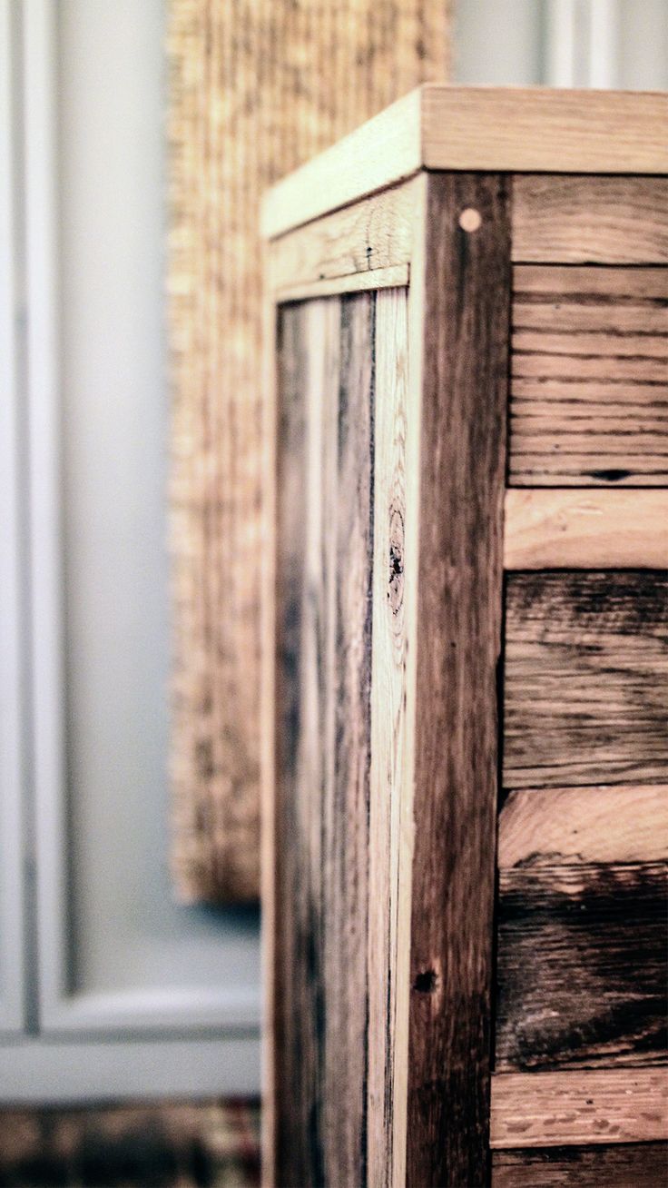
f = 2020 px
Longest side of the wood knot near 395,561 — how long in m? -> 0.07 m
